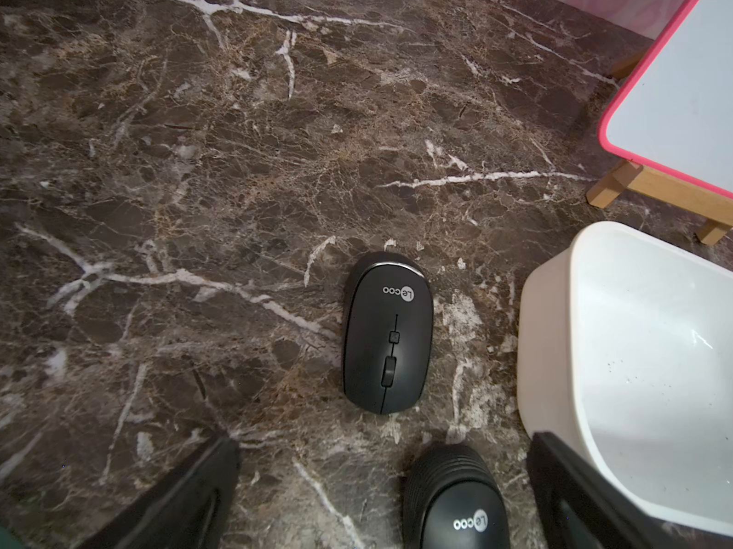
[request] I need to know whether the Lecoo mouse at pixel <387, 331> is less than 7 cm from the hand's fingertips.
[reply] No.
